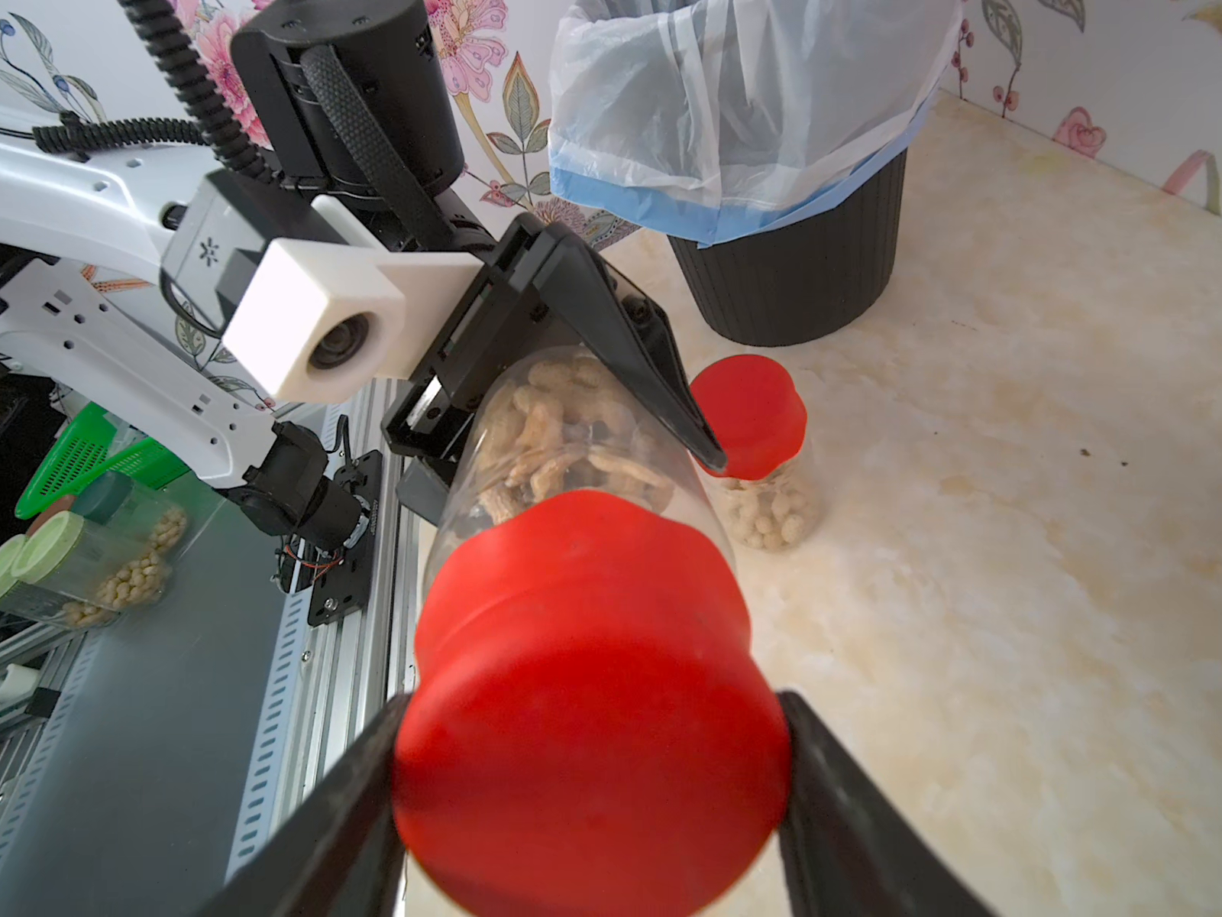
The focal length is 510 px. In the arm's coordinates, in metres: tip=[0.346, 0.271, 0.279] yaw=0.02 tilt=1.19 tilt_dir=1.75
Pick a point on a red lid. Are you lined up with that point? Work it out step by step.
Red lid: at (747, 396)
Where the gripper would land if lowered vertically: (593, 732)
Error right in the image ≈ 0.042 m
Error up in the image ≈ 0.190 m
Image right, in the arm's axes = (cos(yaw), sin(yaw)) = (cos(0.02), sin(0.02)) = (1.000, 0.020)
Image up, in the arm's axes = (-sin(yaw), cos(yaw)) = (-0.020, 1.000)
Move = error right × image right + error up × image up = 0.042 × (1.000, 0.020) + 0.190 × (-0.020, 1.000) = (0.038, 0.191) m
New position = tip + move = (0.346, 0.271) + (0.038, 0.191) = (0.384, 0.462) m
Length of the move = √(0.038² + 0.191²) = 0.195 m
Lined up (within 0.02 m)? 0.195 ≥ 0.02, so no
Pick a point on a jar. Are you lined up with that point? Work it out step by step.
Jar: at (787, 498)
Where the gripper would land if lowered vertically: (593, 732)
Error right in the image ≈ 0.052 m
Error up in the image ≈ 0.174 m
Image right, in the arm's axes = (cos(yaw), sin(yaw)) = (cos(0.02), sin(0.02)) = (1.000, 0.020)
Image up, in the arm's axes = (-sin(yaw), cos(yaw)) = (-0.020, 1.000)
Move = error right × image right + error up × image up = 0.052 × (1.000, 0.020) + 0.174 × (-0.020, 1.000) = (0.049, 0.175) m
New position = tip + move = (0.346, 0.271) + (0.049, 0.175) = (0.395, 0.446) m
Length of the move = √(0.049² + 0.175²) = 0.182 m
Lined up (within 0.02 m)? 0.182 ≥ 0.02, so no
